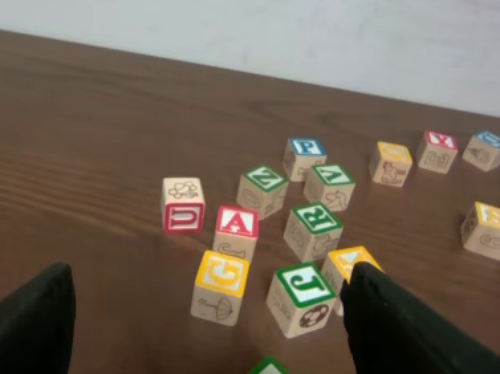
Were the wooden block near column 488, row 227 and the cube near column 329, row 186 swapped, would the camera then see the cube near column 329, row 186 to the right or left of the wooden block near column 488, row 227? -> right
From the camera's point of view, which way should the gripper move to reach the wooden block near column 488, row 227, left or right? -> right
